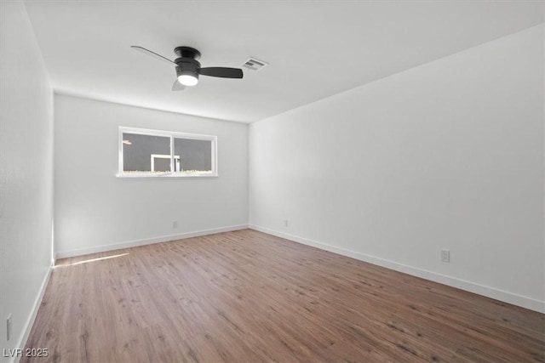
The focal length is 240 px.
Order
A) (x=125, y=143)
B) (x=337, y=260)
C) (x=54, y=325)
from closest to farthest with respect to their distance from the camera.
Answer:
(x=54, y=325), (x=337, y=260), (x=125, y=143)

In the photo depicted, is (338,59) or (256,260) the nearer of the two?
(338,59)

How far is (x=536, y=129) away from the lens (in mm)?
2143

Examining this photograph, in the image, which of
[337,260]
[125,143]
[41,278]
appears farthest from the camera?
[125,143]

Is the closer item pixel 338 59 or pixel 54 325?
pixel 54 325

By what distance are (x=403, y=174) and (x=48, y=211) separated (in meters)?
4.42

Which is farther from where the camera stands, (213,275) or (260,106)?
(260,106)

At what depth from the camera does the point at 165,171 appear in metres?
4.73

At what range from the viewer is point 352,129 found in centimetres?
362

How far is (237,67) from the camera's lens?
284 centimetres

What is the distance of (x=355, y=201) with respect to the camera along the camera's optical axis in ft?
11.7

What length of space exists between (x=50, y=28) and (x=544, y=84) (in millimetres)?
4276

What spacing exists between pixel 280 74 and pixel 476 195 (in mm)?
2536

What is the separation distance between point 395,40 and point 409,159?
136cm

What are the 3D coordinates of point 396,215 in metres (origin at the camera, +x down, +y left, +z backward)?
(0.44, -1.58, -3.11)

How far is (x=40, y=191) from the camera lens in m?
2.48

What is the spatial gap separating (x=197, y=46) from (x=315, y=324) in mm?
2747

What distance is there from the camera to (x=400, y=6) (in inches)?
73.1

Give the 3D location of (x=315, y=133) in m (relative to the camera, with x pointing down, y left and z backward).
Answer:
(-0.82, -0.74, -4.18)

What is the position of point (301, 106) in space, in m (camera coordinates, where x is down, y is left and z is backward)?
(-1.36, -0.52, -4.43)

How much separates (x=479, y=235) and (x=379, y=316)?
1.38 meters

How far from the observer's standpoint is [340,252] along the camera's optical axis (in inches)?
149

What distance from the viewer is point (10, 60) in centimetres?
155
